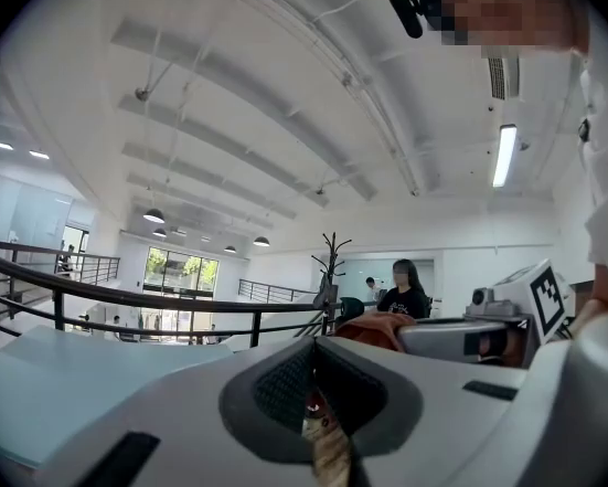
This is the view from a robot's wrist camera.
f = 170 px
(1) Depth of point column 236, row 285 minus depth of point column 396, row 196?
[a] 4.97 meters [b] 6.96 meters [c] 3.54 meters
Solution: [c] 3.54 meters
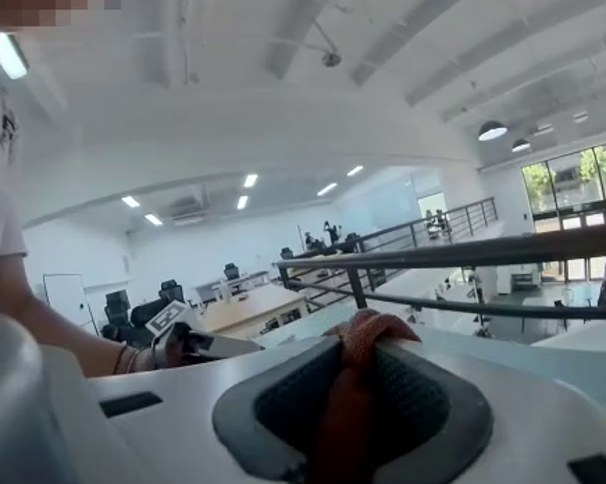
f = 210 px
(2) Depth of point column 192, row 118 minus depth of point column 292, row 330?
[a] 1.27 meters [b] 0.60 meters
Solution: [a] 1.27 meters
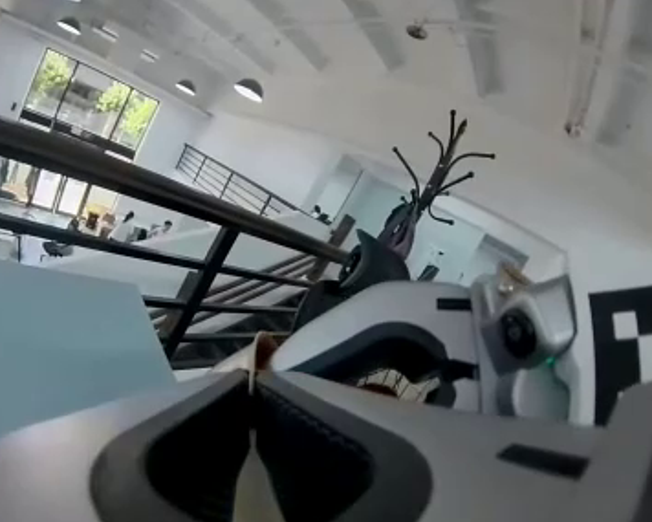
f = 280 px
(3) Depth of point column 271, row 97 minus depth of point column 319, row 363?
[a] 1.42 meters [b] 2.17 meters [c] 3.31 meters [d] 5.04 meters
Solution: [d] 5.04 meters
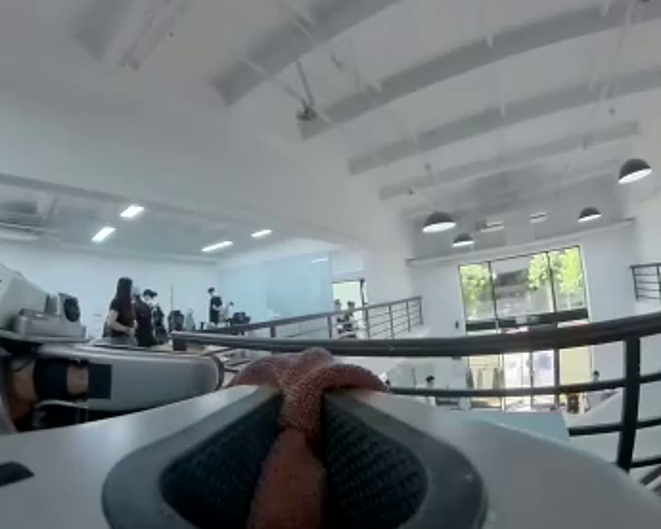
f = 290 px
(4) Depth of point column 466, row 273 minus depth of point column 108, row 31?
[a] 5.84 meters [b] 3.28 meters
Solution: [a] 5.84 meters
